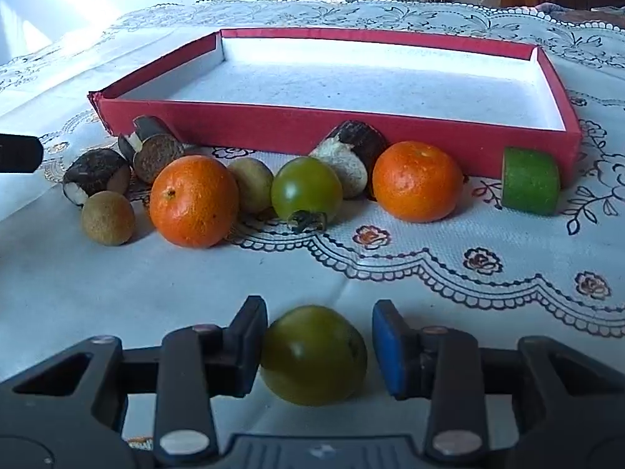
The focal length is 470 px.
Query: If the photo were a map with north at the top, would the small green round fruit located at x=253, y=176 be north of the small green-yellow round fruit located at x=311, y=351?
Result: yes
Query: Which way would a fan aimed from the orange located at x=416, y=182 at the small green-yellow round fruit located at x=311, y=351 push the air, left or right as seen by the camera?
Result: left
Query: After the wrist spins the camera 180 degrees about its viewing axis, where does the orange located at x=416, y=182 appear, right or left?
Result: left
